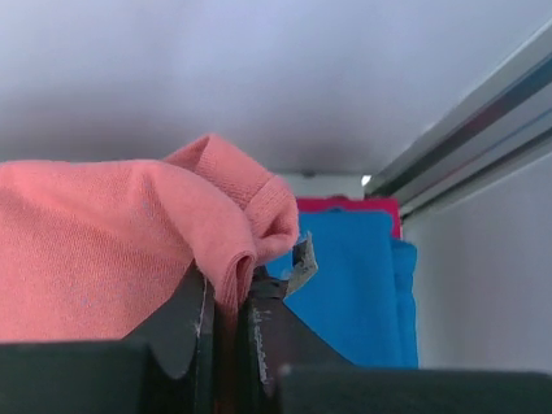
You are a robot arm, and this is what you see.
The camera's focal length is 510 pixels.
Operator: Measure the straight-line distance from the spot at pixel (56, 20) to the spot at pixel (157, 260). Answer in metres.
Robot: 0.083 metres
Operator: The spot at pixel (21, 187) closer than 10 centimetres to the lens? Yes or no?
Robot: no
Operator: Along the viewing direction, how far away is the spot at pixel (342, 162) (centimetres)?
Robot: 28.5 centimetres
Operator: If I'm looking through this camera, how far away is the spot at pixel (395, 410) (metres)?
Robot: 0.033 metres
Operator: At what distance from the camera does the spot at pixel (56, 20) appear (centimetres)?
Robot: 15.7 centimetres
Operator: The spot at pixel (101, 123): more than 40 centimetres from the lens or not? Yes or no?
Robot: no
